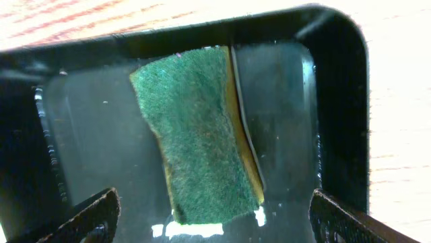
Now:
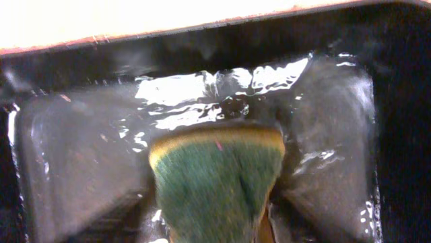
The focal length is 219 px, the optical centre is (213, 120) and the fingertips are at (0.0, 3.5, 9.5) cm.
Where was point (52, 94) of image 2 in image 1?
[69, 73]
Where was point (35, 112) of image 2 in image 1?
[57, 86]
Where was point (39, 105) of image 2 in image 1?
[60, 81]
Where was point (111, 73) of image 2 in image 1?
[109, 58]
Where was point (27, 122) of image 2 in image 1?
[51, 92]
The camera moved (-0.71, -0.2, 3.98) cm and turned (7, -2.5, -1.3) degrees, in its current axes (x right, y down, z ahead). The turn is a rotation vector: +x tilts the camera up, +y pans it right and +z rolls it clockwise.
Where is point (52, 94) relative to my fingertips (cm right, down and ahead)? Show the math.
Match in image 1: (69, 73)
Lens distortion: small
Corrected for the turn = (69, 73) rotated by (-7, 2.5, 1.3) degrees = (86, 98)
Disparity in x = 86 - 52 = 34 px
Pixels from centre = 86 - 213 = -127 px
Depth = (focal length · move right - pixels from centre · move ahead) / disparity = (219 · (-0.71) - (-127) · 3.98) / 34 = (-155.49 - (-505.46)) / 34 = 349.97 / 34 = 10.3 cm
Right of the camera = (x - centre x) · depth / focal length = (52 - 213) · 10.3 / 219 = -7.6 cm
Down from the camera = (y - centre y) · depth / focal length = (94 - 120) · 10.3 / 219 = -1.2 cm
Offset = (right, down, depth) - fingertips = (-7.6, -1.2, 10.3) - (0.0, 3.5, 9.5) = (-7.6, -4.7, 0.8) cm
Between the fingers? no
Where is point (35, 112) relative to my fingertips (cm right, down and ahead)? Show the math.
Match in image 1: (57, 86)
Lens distortion: small
Corrected for the turn = (57, 86) rotated by (-7, 2.5, 1.3) degrees = (73, 110)
Disparity in x = 73 - 35 = 38 px
Pixels from centre = 73 - 213 = -140 px
Depth = (focal length · move right - pixels from centre · move ahead) / disparity = (219 · (-0.71) - (-140) · 3.98) / 38 = (-155.49 - (-557.2)) / 38 = 401.71 / 38 = 10.6 cm
Right of the camera = (x - centre x) · depth / focal length = (35 - 213) · 10.6 / 219 = -8.6 cm
Down from the camera = (y - centre y) · depth / focal length = (112 - 120) · 10.6 / 219 = -0.4 cm
Offset = (right, down, depth) - fingertips = (-8.6, -0.4, 10.6) - (0.0, 3.5, 9.5) = (-8.6, -3.9, 1.1) cm
Between the fingers? no
